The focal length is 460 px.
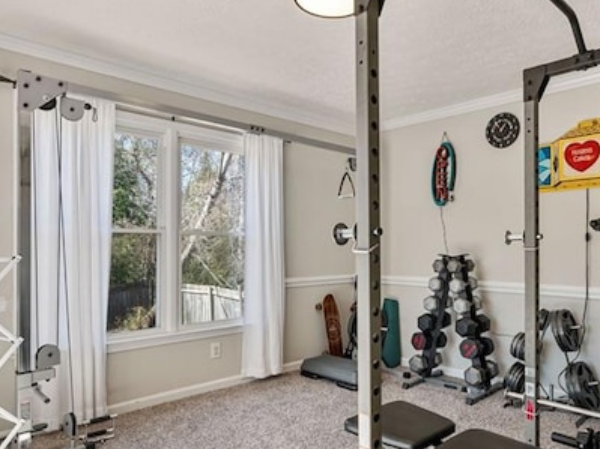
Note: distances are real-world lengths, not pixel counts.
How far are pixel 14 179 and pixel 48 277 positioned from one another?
0.64 metres

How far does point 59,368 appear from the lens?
3.20m

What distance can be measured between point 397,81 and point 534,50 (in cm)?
106

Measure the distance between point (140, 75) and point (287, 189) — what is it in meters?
1.56

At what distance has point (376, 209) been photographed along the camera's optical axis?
127cm

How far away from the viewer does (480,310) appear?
392 cm

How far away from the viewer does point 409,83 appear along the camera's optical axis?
370 centimetres

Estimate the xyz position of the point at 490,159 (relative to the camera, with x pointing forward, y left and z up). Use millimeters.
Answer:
(3897, -1684, 569)

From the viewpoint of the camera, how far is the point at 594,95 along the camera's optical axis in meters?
3.27

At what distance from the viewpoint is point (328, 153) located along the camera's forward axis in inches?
188

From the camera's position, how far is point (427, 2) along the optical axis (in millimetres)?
2418

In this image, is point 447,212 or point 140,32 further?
point 447,212

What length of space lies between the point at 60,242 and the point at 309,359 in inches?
89.1

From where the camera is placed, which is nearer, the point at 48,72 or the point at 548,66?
the point at 548,66

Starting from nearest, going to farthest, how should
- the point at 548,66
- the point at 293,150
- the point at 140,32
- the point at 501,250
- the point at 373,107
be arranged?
1. the point at 373,107
2. the point at 548,66
3. the point at 140,32
4. the point at 501,250
5. the point at 293,150

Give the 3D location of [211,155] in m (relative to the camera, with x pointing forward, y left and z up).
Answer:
(4.11, 0.74, 0.59)

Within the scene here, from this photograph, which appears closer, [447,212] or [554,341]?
[554,341]

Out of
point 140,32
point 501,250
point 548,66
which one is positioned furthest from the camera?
point 501,250

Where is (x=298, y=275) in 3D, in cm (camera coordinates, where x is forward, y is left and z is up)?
(451, -1, -49)

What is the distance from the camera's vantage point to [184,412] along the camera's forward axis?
3.45 meters

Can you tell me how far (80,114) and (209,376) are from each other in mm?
2250

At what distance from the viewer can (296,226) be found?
14.8 feet

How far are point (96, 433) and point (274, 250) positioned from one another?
6.09 feet
